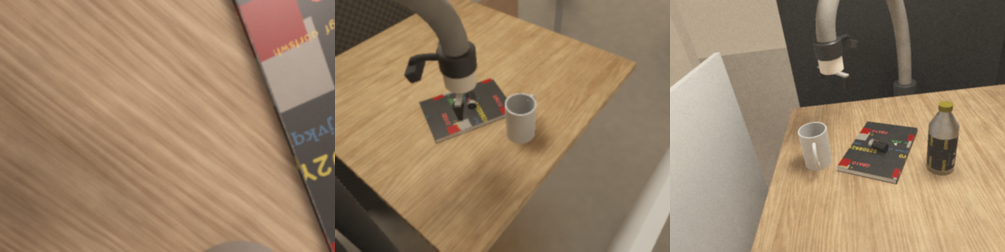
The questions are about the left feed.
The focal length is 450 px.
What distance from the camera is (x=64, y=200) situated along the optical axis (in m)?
0.281

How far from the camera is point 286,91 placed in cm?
25.1

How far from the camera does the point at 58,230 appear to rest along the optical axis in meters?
0.287

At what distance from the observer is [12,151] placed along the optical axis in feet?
0.884

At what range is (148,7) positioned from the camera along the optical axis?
0.817 ft

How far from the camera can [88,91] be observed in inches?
10.28

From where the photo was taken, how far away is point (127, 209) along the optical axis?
0.934ft

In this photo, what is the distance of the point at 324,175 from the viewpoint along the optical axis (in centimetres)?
26.7

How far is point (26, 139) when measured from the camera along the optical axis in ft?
0.878

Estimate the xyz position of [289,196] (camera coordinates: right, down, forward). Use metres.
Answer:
(0.078, 0.045, 0.287)
